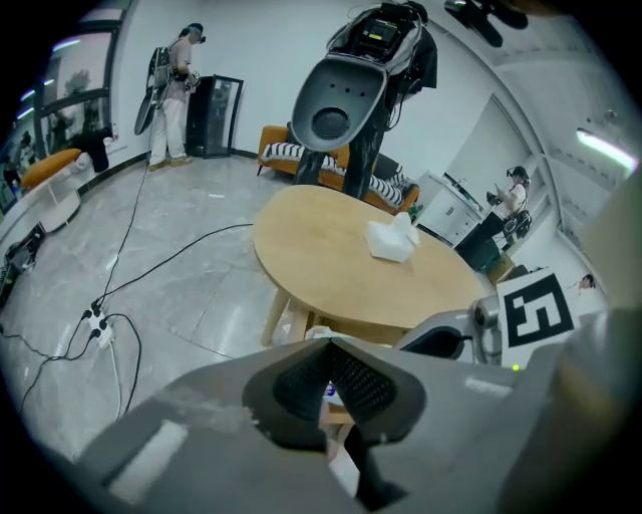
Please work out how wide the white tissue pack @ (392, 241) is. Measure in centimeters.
11.9
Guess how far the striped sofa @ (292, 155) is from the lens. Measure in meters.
1.218
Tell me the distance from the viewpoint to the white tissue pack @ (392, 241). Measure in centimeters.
31.7
